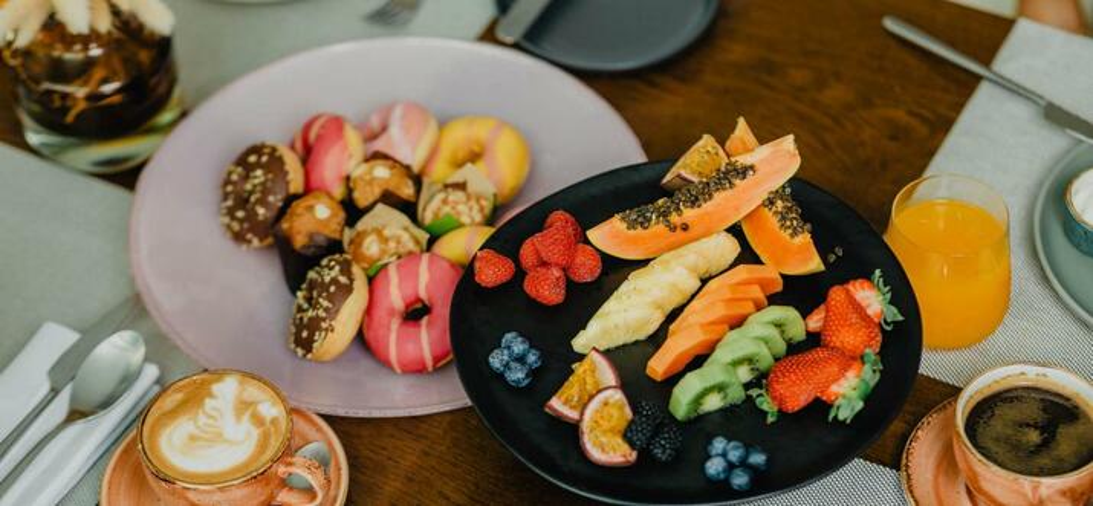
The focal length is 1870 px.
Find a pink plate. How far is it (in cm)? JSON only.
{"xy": [272, 107], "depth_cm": 126.8}
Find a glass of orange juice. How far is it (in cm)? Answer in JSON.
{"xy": [953, 256], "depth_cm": 108.9}
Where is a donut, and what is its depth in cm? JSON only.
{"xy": [404, 298], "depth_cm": 112.3}
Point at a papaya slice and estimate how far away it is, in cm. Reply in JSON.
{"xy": [699, 205], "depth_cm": 110.6}
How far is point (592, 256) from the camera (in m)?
1.10
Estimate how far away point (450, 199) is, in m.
1.18
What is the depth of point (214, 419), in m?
1.03
